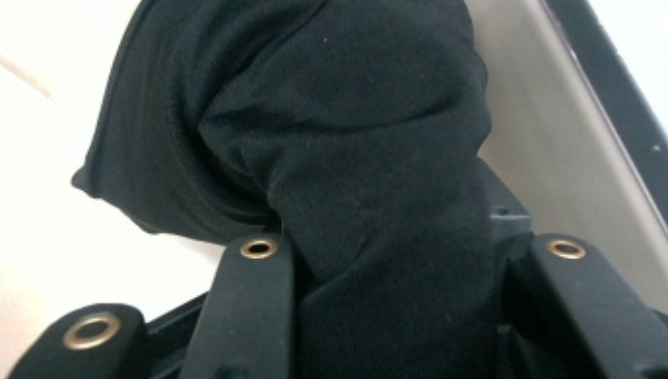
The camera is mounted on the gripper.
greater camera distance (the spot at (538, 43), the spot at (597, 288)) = the spot at (538, 43)
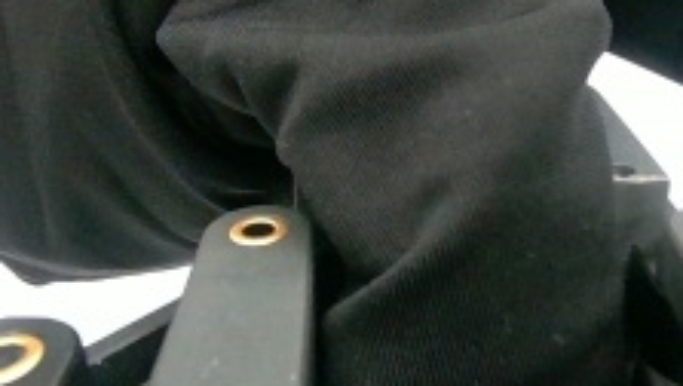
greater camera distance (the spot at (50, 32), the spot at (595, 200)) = the spot at (50, 32)
